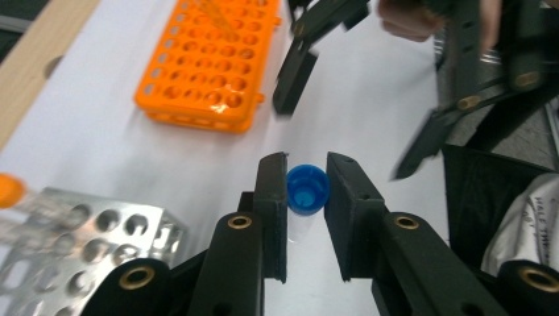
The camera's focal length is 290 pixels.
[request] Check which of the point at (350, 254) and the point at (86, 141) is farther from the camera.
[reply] The point at (86, 141)
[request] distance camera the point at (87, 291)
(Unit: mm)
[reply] 199 mm
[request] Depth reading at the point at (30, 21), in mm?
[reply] 1284 mm
